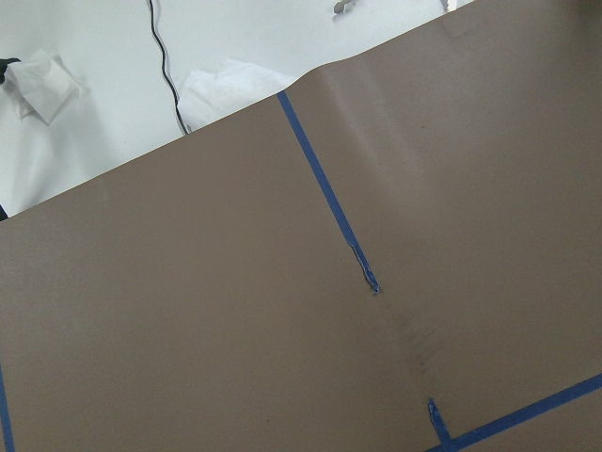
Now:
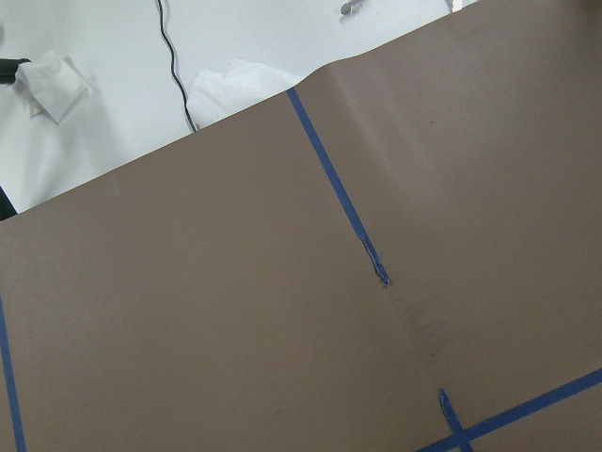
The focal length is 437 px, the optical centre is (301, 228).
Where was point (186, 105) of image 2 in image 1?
[177, 107]
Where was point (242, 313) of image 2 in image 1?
[232, 320]
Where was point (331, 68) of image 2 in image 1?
[322, 71]
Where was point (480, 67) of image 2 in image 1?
[472, 71]
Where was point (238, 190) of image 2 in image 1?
[228, 196]
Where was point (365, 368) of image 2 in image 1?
[354, 377]
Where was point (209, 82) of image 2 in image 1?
[200, 83]
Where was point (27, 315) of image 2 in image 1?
[17, 322]
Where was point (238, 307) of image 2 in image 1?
[228, 314]
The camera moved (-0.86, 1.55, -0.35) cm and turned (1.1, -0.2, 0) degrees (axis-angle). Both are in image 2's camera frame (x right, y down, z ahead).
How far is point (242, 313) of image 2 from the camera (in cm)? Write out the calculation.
In image 1: (232, 320)
Lens distortion: small
With the camera's turn undone = (232, 320) rotated by (-1.1, 0.2, 0) degrees = (233, 329)
Parallax in y = 329 - 313 = 16 px
Pixels from centre = 329 - 228 = 101 px
Depth = (focal length × move down - pixels from centre × move ahead) / parallax = (437 × 1.55 - 101 × (-0.35)) / 16 = (677.35 - (-35.35)) / 16 = 712.7 / 16 = 44.5 cm
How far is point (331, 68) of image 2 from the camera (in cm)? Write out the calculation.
In image 1: (322, 71)
Lens distortion: small
With the camera's turn undone = (322, 71) rotated by (-1.1, 0.2, 0) degrees = (323, 80)
Parallax in y = 80 - 68 = 12 px
Pixels from centre = 80 - 228 = -148 px
Depth = (focal length × move down - pixels from centre × move ahead) / parallax = (437 × 1.55 - (-148) × (-0.35)) / 12 = (677.35 - 51.8) / 12 = 625.55 / 12 = 52.1 cm
